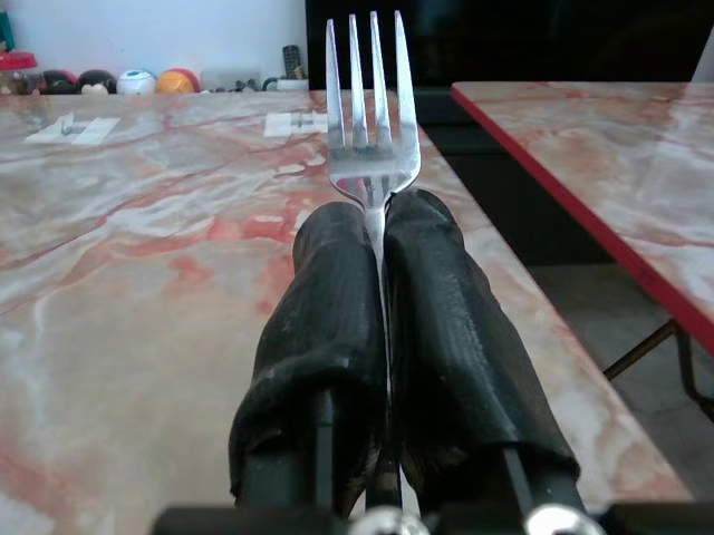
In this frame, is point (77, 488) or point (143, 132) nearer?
point (77, 488)

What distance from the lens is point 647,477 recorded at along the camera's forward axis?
0.207m

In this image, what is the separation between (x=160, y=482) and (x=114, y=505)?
0.019 meters

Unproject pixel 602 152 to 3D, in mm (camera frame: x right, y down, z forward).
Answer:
(304, -137, 557)

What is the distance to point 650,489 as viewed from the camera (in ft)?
0.663

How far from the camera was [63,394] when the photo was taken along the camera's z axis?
0.782 ft

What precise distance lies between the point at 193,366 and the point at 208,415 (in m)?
0.035

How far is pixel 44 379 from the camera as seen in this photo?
24.5 cm

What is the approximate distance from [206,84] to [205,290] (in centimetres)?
84.1

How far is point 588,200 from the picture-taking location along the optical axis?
1.449ft

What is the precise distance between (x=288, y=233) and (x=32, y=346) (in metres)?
0.187

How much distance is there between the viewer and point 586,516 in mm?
64

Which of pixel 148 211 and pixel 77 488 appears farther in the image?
pixel 148 211

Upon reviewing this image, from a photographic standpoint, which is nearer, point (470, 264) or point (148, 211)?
point (470, 264)

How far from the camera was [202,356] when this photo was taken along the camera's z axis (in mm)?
259

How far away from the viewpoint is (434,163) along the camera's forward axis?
0.526 metres

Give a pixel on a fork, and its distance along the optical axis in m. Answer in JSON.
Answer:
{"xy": [375, 167], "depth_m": 0.114}

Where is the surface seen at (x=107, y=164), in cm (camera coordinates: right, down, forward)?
(-28.1, -11.0, 50.5)
